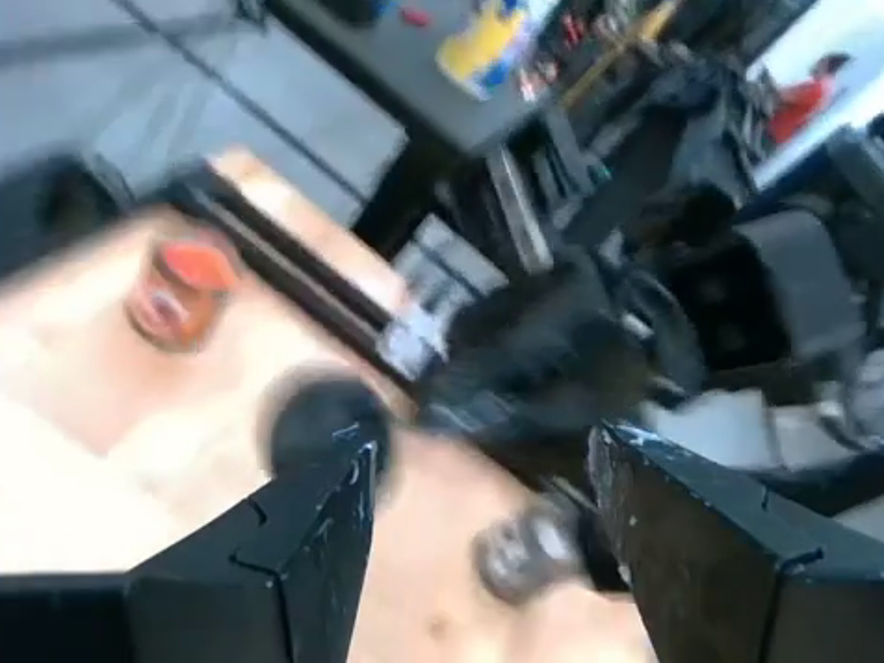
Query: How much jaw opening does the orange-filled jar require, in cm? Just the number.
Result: 7
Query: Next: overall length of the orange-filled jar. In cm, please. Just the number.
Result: 11
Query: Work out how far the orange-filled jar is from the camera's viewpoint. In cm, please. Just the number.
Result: 49
